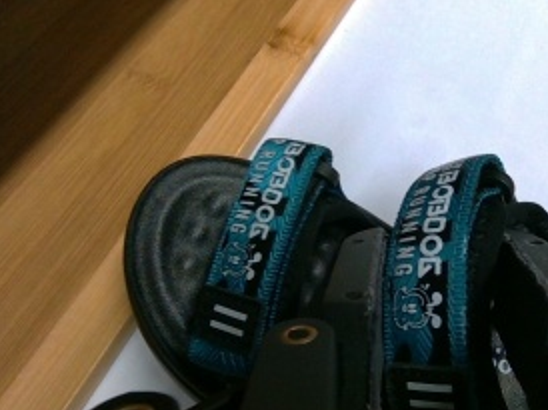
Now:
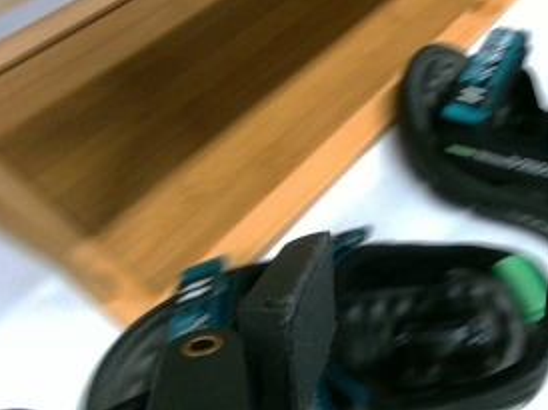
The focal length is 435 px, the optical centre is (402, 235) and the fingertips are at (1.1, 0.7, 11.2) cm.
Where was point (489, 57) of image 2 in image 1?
[254, 225]
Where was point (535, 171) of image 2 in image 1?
out of view
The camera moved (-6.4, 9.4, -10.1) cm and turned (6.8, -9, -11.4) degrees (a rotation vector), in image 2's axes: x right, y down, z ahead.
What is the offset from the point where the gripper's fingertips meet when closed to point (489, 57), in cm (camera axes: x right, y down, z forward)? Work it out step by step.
Same point in image 1: (254, 225)
Lens distortion: small
Without the rotation = (254, 225) rotated by (-6.8, 9, 11.4) degrees = (326, 255)
Shift in y = 255 − 57 = 198 px
Pixels from centre = 255 − 235 = 20 px
Depth = (focal length × move down − pixels from centre × move ahead) ÷ shift = (435 × 9.4 − 20 × (-10.1)) ÷ 198 = (4089 − (-202)) ÷ 198 = 4291 ÷ 198 = 21.7 cm
Right of the camera = (x − centre x) × depth ÷ focal length = (489 − 402) × 21.7 ÷ 435 = 4.3 cm
Down from the camera = (y − centre y) × depth ÷ focal length = (57 − 235) × 21.7 ÷ 435 = -8.9 cm
From the fingertips = (right, down, depth) − fingertips = (4.3, -8.9, 21.7) − (1.1, 0.7, 11.2) = (3.2, -9.6, 10.5) cm
Between the fingers? no
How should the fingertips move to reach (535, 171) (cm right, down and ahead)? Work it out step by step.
Same point in image 1: out of view, so can't triangulate
Depth by eye ≈ 20.7 cm
Right of the camera = (x − centre x) × depth ÷ focal length = (535 − 402) × 20.7 ÷ 435 = 6.3 cm
Down from the camera = (y − centre y) × depth ÷ focal length = (171 − 235) × 20.7 ÷ 435 = -3.0 cm
From the fingertips = (right, down, depth) − fingertips = (6.3, -3.0, 20.7) − (1.1, 0.7, 11.2) = (5.2, -3.7, 9.5) cm
Between the fingers? no
